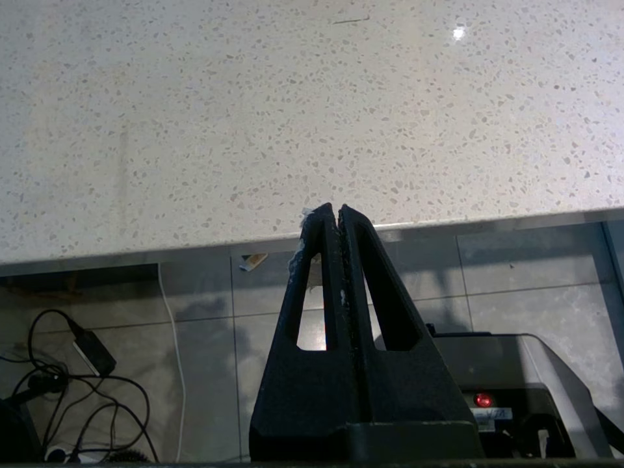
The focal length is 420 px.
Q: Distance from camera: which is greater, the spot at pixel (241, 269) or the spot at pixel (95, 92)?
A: Looks like the spot at pixel (241, 269).
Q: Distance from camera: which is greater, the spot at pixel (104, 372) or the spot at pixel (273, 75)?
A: Looks like the spot at pixel (104, 372).
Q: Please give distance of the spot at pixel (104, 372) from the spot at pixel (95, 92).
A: That's roughly 94.7 centimetres.
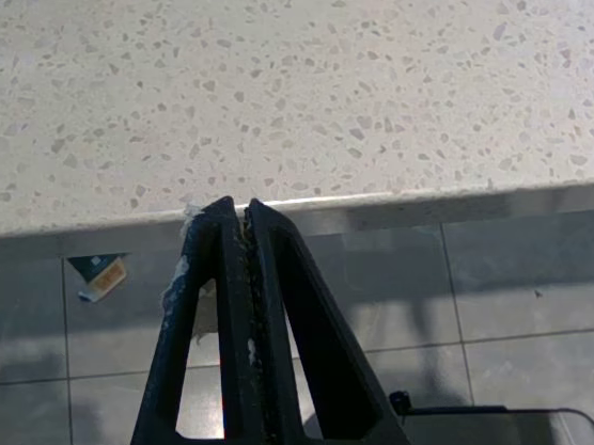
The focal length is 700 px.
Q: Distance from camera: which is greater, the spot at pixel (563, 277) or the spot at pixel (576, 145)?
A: Looks like the spot at pixel (563, 277).
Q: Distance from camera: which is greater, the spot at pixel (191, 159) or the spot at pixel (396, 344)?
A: Looks like the spot at pixel (396, 344).
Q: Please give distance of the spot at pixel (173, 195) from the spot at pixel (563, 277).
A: That's roughly 104.3 centimetres.
